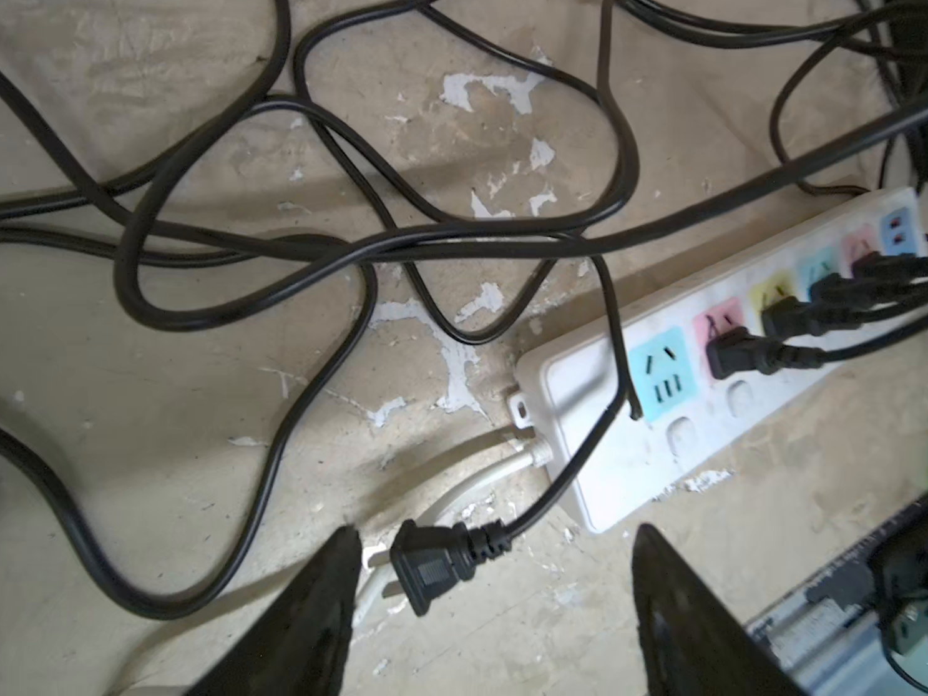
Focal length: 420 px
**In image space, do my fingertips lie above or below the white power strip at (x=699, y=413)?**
The fingertips appear below the white power strip at (x=699, y=413) in the photo.

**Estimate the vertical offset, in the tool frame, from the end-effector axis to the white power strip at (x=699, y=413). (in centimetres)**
The gripper should go 4.7 cm down.

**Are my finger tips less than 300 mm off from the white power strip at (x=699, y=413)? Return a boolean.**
true

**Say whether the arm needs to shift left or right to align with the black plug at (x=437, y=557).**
I'm going with left.

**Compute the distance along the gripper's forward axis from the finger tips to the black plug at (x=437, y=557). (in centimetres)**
The black plug at (x=437, y=557) is 3.3 cm ahead.

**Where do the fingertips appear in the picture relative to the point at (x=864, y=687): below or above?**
The fingertips appear above the point at (x=864, y=687) in the picture.

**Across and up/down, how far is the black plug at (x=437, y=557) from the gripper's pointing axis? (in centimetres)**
Move the gripper 2.3 cm left and 4.9 cm down.

